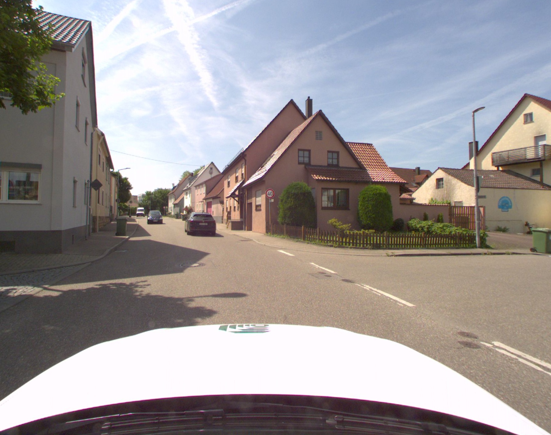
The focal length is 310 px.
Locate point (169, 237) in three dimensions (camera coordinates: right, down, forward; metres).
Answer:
(-6.11, 1.14, 17.03)

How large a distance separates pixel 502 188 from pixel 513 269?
1930 cm

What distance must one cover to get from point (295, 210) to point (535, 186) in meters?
22.0

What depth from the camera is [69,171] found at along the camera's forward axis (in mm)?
10521

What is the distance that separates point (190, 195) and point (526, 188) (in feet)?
151

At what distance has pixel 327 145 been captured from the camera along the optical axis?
21180 mm

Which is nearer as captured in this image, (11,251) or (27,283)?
(27,283)

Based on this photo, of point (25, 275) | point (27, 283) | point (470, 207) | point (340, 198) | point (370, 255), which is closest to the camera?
point (27, 283)

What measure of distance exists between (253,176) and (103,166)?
14.0m

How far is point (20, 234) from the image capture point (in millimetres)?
8615

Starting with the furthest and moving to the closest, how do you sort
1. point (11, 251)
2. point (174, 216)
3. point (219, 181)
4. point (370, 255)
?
point (174, 216), point (219, 181), point (370, 255), point (11, 251)

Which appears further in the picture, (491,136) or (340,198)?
(491,136)

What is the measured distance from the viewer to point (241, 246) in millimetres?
13749

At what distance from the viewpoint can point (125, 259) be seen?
368 inches

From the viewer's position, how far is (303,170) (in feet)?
67.5

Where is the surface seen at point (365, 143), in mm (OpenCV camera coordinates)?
(6724, -5681, 24534)

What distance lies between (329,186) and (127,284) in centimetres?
1537

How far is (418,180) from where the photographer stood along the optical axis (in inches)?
2482

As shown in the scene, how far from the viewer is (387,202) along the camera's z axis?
18.6 meters

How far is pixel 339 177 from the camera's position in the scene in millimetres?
19954

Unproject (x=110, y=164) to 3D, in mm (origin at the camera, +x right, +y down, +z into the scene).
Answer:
(-17850, -5629, 31178)

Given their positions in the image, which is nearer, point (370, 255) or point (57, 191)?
point (57, 191)

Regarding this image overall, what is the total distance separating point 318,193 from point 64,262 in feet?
47.7
